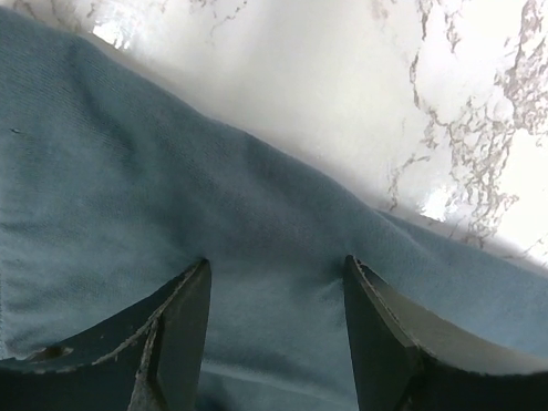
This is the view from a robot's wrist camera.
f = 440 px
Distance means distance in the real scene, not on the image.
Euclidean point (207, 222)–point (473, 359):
3.8 inches
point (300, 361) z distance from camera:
6.9 inches
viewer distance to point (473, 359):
2.6 inches
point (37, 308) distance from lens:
5.8 inches
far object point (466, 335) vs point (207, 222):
point (207, 222)
